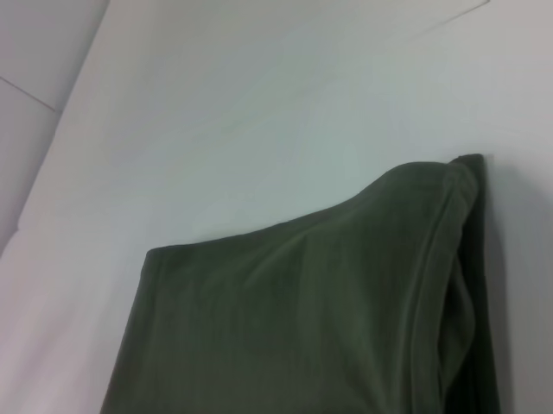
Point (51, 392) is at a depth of 0.475 metres.
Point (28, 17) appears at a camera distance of 0.890 metres.
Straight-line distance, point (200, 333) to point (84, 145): 0.486 metres.
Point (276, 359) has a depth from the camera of 0.284 metres.
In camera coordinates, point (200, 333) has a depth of 0.340 metres.
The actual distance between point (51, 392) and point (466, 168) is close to 0.414 metres.
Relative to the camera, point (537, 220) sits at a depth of 0.226 metres.
